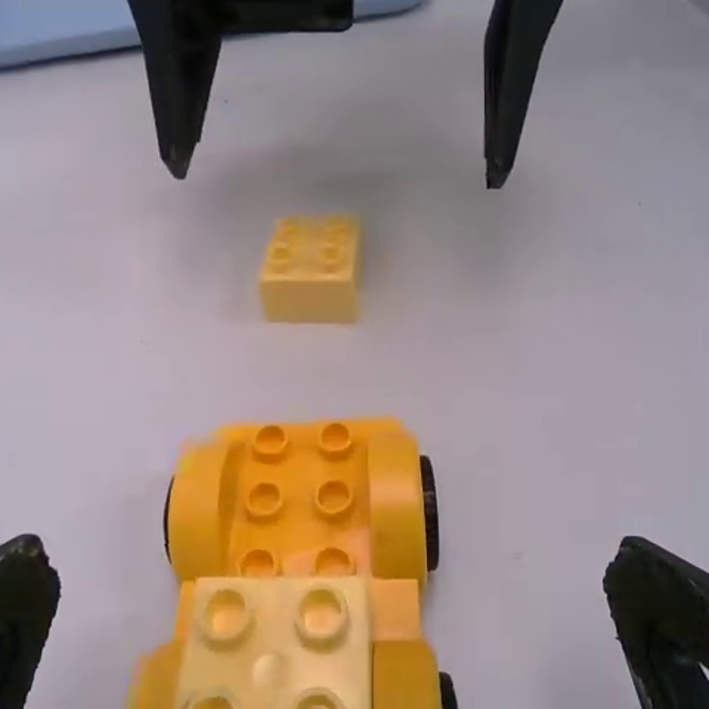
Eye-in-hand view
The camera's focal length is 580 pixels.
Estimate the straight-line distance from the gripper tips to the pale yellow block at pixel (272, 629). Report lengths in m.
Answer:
0.017 m
